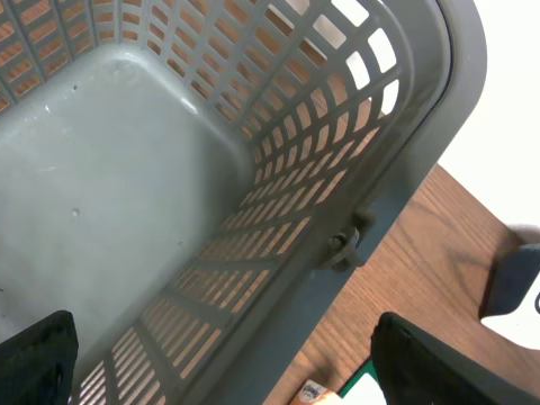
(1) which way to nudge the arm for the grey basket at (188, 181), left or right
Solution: Hmm, left.
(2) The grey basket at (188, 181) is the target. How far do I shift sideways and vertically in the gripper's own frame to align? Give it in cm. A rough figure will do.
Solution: The gripper should go 4 centimeters left and 8 centimeters down.
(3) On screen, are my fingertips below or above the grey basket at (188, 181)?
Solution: In the picture, the fingertips are below the grey basket at (188, 181).
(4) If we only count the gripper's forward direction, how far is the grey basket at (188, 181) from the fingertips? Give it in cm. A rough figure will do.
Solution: About 30 centimeters, forward only.
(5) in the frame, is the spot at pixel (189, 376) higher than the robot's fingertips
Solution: No.
